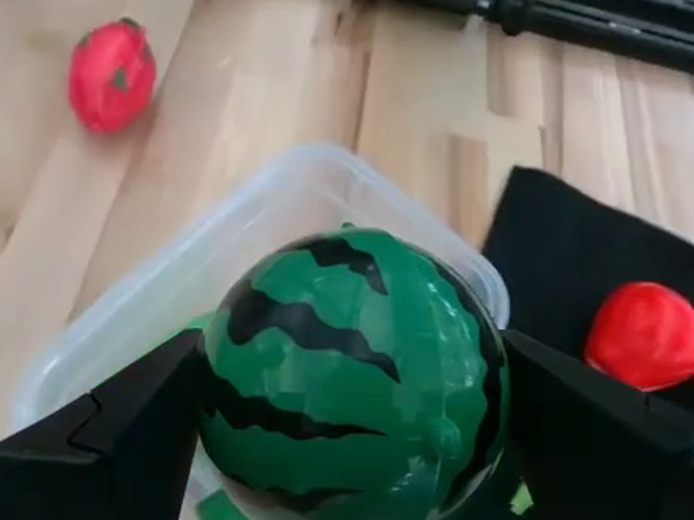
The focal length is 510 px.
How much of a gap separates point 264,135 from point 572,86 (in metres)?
0.256

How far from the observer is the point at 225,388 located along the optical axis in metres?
0.087

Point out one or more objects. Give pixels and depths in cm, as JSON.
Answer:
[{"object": "dark striped green melon toy", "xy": [355, 377], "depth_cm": 8.1}]

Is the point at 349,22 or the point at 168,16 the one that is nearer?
the point at 168,16

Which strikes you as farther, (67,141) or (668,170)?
(668,170)

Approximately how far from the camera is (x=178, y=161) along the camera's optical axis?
1.016 ft

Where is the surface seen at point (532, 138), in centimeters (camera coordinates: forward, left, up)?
(38.4, -13.5, 8.9)

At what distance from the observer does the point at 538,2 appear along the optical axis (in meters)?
0.432

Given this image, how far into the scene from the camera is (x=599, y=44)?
443 millimetres

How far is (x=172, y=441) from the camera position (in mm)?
78

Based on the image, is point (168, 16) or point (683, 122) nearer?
point (168, 16)

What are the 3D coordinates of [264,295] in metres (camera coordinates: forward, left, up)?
(0.091, 0.015, -0.006)

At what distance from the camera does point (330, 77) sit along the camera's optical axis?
36.7cm

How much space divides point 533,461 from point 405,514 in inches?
1.03

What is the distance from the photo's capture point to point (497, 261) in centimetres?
32.3

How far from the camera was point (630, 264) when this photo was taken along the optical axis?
34.3 cm

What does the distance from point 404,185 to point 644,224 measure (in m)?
0.167

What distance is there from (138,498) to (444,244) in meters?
0.180
